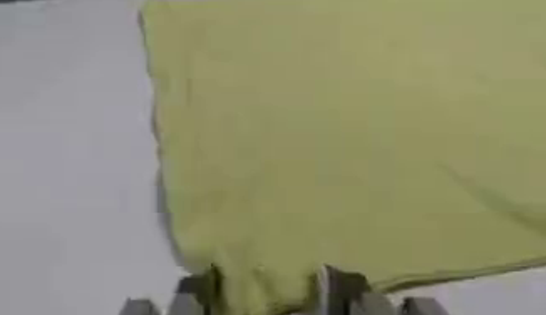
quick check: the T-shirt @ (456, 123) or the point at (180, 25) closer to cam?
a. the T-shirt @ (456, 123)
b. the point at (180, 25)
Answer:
a
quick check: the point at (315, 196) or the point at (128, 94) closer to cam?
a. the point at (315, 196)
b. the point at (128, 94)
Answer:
a
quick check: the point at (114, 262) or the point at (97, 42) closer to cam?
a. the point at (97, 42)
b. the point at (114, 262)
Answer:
b
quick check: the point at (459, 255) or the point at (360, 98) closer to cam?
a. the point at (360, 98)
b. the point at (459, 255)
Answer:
b
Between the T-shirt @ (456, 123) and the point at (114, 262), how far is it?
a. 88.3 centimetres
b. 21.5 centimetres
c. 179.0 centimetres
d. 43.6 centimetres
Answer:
b
